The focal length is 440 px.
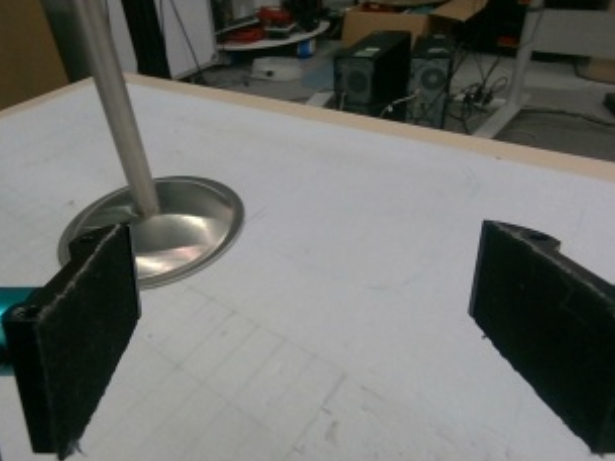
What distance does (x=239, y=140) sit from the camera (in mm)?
460

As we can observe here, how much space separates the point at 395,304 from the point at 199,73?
2816 mm

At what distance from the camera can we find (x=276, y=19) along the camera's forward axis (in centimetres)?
293.0

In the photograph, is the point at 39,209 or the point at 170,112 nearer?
the point at 39,209

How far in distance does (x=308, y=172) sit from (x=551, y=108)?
76.40 inches

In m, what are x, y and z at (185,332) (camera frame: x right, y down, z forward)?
(-0.072, 0.060, 0.253)

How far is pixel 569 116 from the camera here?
1.91 metres

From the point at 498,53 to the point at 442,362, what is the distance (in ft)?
9.76

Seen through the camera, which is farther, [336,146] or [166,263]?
[336,146]

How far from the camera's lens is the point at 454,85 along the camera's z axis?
234.8cm

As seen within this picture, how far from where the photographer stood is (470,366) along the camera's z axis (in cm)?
22.9

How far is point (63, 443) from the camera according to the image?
0.211 feet

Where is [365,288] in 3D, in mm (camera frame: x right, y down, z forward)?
(35, 36, 277)

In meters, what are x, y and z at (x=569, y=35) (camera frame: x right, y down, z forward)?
(0.961, -0.724, 1.735)

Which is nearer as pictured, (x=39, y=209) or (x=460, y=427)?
(x=460, y=427)

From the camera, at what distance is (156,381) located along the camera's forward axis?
8.94 inches

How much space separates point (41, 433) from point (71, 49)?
8.786 ft

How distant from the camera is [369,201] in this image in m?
0.35

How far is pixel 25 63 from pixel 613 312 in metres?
2.17

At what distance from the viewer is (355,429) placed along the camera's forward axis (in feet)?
0.67

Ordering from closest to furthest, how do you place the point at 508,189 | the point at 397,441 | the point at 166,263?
the point at 397,441 < the point at 166,263 < the point at 508,189

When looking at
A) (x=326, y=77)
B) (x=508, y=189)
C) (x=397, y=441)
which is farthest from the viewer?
(x=326, y=77)

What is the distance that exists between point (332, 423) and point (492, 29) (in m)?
3.01
